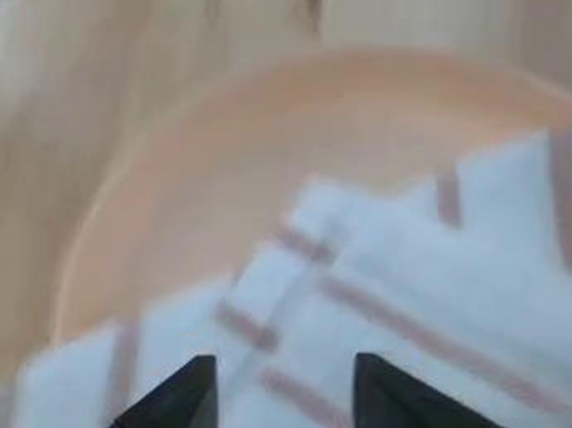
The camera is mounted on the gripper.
Q: How far ahead of your fingertips is the tan plate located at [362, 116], counting only the way the gripper faces, in centimetres? No need to be exact.
A: 14
Q: I'm trying to aim at the tan plate — tell me the sideways and up/down shift. (Unit: centimetres) No need to be exact. Positive means right and up.
A: (+4, +4)
